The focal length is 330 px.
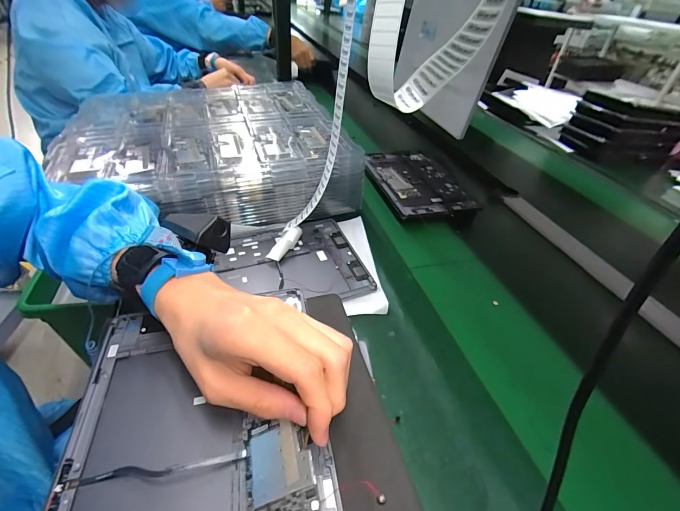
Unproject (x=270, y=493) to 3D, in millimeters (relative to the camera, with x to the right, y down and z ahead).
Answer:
(-41, 140, 194)

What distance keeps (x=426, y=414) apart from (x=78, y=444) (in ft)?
0.94

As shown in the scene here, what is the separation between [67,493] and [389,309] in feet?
1.09

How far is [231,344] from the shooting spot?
0.18 meters

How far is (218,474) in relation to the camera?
207 mm

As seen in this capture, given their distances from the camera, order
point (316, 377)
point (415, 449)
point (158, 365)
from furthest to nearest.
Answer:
point (415, 449)
point (158, 365)
point (316, 377)

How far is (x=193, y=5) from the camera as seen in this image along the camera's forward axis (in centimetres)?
116.2

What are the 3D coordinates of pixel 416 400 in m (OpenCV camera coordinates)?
(0.080, 0.151, 0.344)

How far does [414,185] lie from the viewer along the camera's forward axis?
0.66 metres

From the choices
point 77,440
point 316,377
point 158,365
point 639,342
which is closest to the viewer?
point 316,377

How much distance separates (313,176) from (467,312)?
11.50 inches

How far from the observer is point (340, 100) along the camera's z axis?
411 mm

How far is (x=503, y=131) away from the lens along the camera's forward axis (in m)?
1.07

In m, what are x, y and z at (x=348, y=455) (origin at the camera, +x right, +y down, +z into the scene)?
(0.006, 0.132, 0.217)

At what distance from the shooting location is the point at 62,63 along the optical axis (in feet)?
2.27

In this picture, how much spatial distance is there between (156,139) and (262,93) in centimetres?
29.2

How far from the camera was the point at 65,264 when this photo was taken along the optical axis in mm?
276

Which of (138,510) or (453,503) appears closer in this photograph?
(138,510)

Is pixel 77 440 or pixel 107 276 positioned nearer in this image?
pixel 77 440

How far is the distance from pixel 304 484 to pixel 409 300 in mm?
289

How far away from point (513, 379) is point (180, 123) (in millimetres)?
654

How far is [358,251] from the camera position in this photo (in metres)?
0.50

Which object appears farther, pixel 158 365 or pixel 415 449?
pixel 415 449
